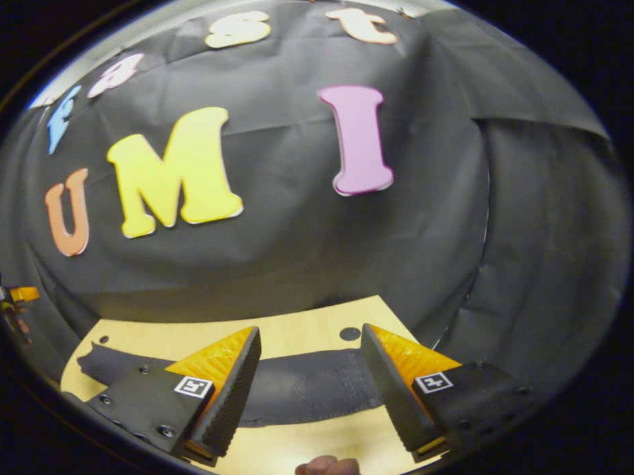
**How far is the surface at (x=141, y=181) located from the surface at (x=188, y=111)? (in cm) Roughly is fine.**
24 cm

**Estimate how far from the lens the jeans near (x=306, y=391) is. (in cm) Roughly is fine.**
30 cm

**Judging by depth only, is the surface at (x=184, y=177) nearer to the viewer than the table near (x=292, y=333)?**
Yep

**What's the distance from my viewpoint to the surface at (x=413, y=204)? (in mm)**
537 mm

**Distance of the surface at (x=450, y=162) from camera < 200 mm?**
Nope

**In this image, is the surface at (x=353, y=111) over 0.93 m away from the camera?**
Nope

